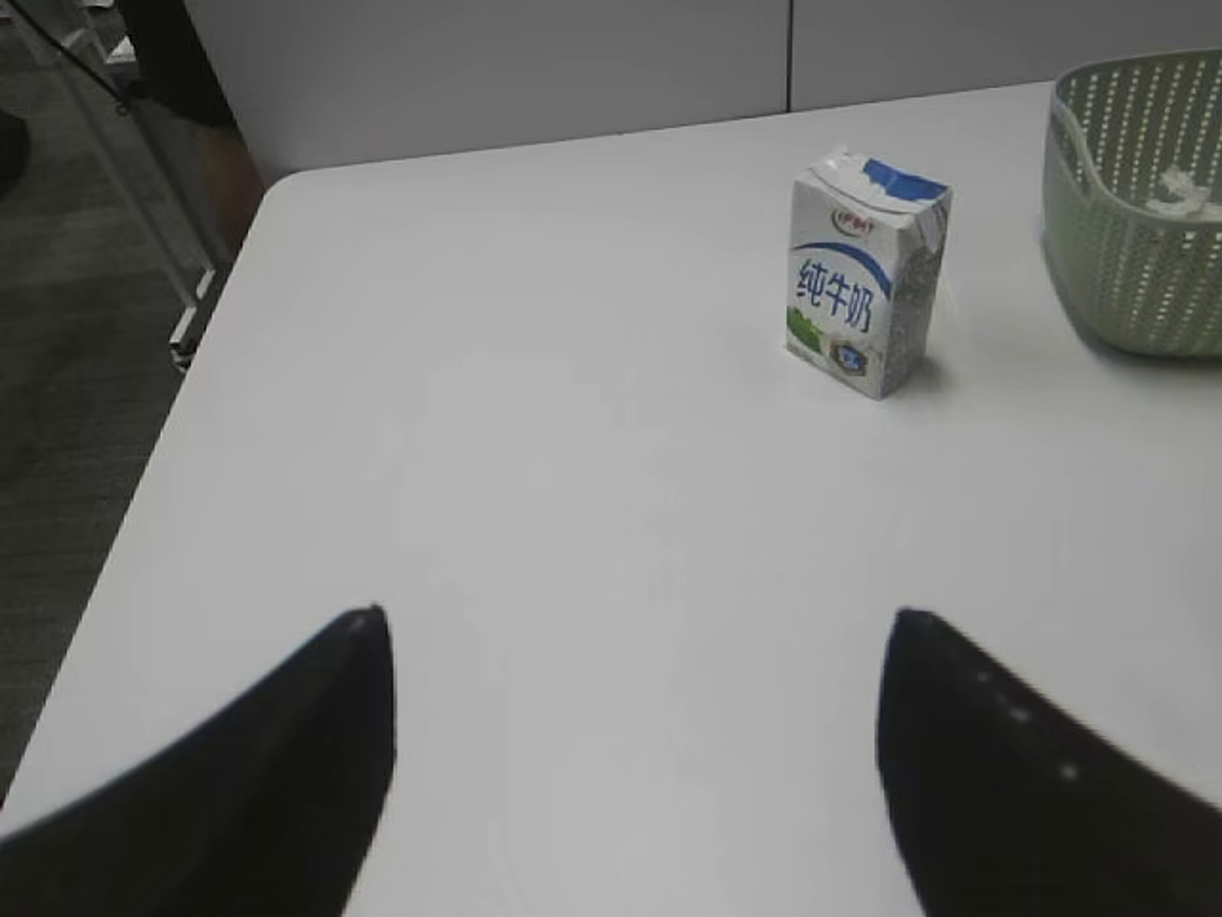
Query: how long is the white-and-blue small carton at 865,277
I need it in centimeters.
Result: 11.4 centimeters
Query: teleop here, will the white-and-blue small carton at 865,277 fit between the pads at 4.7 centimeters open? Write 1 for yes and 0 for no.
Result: 0
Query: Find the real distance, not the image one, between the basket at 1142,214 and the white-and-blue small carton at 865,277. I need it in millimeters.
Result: 123 millimeters
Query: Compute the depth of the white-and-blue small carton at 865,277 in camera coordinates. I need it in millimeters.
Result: 435 millimeters
